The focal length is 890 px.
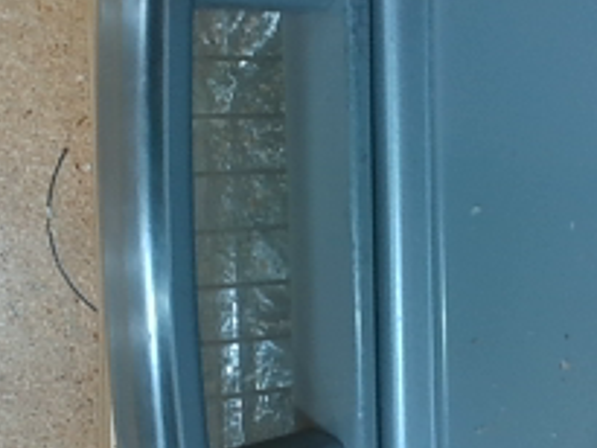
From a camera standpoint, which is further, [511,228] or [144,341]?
[511,228]

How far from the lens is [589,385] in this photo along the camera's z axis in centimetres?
19.4

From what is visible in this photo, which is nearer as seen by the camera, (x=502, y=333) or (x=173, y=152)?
(x=173, y=152)

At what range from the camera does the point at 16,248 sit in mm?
392

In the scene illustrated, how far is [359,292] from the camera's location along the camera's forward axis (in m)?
0.181

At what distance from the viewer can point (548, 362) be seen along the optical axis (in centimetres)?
19.0

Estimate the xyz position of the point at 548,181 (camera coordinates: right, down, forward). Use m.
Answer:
(0.052, -0.009, 0.186)

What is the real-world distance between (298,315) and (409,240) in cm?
3.3

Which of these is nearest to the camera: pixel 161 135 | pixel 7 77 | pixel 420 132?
pixel 161 135

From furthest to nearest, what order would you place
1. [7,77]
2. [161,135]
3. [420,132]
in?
1. [7,77]
2. [420,132]
3. [161,135]

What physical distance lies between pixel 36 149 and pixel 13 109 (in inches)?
0.77

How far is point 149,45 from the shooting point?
149 mm

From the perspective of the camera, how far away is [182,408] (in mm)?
156

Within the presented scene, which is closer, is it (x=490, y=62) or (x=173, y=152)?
(x=173, y=152)

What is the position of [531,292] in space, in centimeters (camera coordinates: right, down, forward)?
(4.9, 1.4, 18.7)

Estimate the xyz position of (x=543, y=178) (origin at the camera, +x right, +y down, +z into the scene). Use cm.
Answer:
(5.1, -0.9, 18.5)

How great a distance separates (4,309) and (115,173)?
261 millimetres

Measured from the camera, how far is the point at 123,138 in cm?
15.4

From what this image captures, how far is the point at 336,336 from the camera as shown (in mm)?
186

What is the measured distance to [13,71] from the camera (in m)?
0.384

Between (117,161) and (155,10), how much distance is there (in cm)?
2.7

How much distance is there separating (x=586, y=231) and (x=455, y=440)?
0.052 meters

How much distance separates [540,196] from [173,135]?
0.080 m
